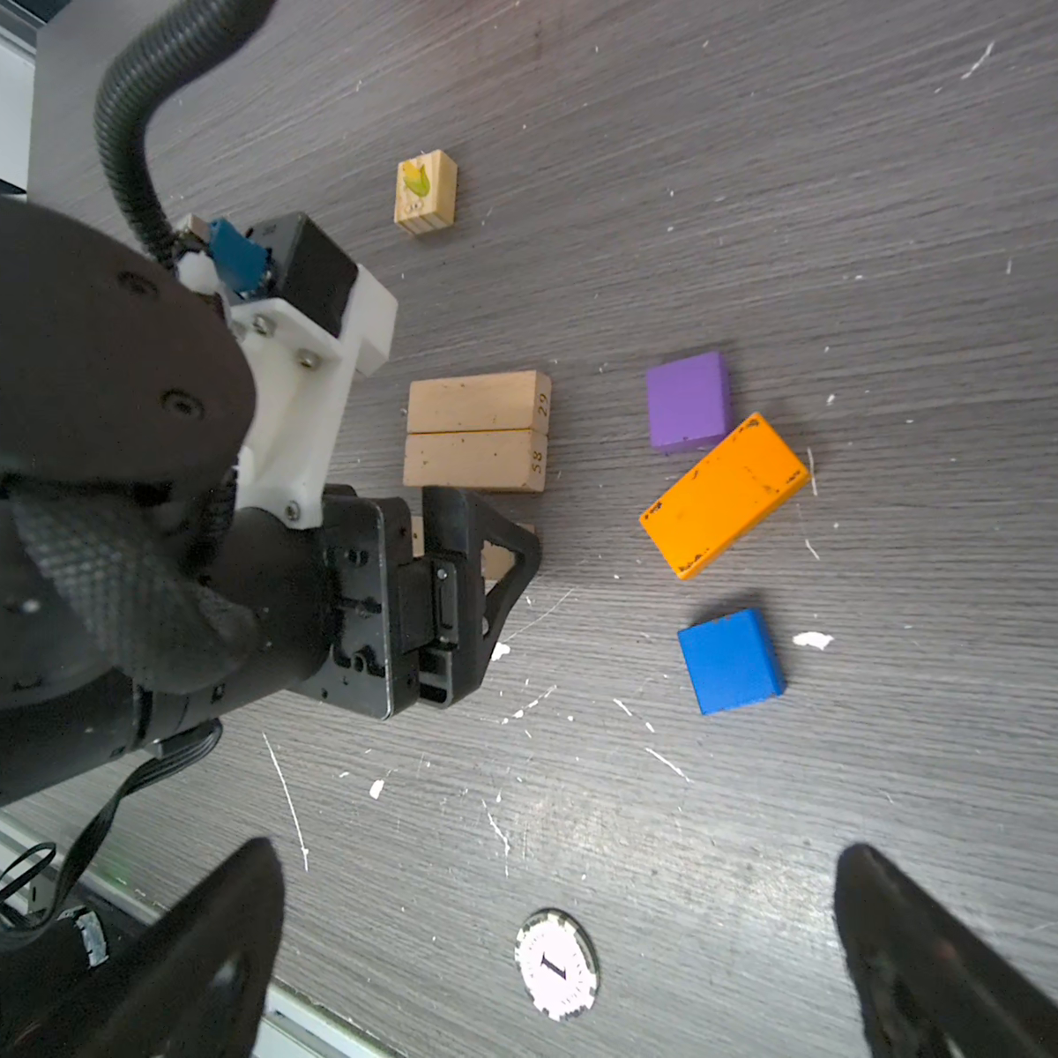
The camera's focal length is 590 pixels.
width of the blue cube @ (x=731, y=659) in scene - 3.1 centimetres
required jaw opening for the purple cube @ (x=689, y=399) - 3.1 centimetres
nearer the camera, the purple cube @ (x=689, y=399) or the small picture block - the purple cube
line length the orange brick @ (x=726, y=495) to the purple cube @ (x=689, y=399) - 3.8 centimetres
